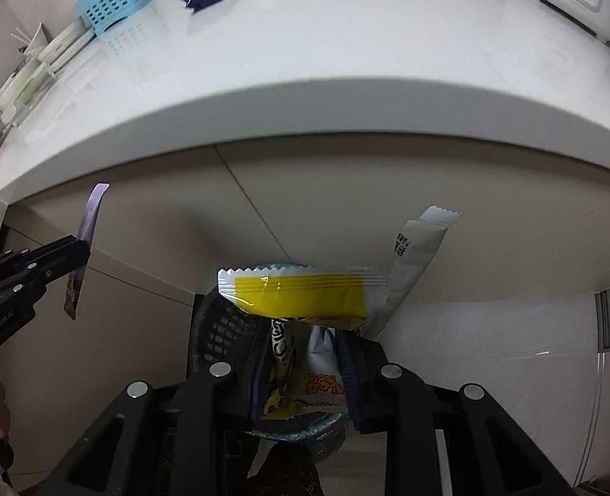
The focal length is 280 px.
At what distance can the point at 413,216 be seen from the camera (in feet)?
0.85

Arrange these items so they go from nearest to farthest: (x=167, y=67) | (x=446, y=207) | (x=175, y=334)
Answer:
(x=167, y=67), (x=446, y=207), (x=175, y=334)

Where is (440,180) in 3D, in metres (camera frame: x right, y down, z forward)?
(0.109, -0.055, 0.199)

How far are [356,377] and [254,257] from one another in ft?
1.19

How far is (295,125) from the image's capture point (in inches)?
5.46

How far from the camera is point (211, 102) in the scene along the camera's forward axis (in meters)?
0.12

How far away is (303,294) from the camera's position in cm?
8.9

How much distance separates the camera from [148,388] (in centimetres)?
6.4

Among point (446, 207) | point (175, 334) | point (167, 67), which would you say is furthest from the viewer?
point (175, 334)

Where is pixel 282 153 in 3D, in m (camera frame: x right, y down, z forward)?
(-0.016, -0.068, 0.192)

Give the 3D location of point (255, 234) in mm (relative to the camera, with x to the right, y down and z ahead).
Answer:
(-62, -17, 340)

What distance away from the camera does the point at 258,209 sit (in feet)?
0.91

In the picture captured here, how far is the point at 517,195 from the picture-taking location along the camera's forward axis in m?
0.19

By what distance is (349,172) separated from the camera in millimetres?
206

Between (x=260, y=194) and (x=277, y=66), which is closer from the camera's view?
(x=277, y=66)

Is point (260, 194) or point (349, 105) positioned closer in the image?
point (349, 105)

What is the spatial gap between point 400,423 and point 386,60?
0.478ft

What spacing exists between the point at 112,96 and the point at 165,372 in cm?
77.7

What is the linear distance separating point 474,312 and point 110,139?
1012mm

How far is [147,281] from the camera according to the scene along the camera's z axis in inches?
25.42

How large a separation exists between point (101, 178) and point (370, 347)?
0.956 feet

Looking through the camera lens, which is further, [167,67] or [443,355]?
[443,355]

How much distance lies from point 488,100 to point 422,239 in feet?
0.29
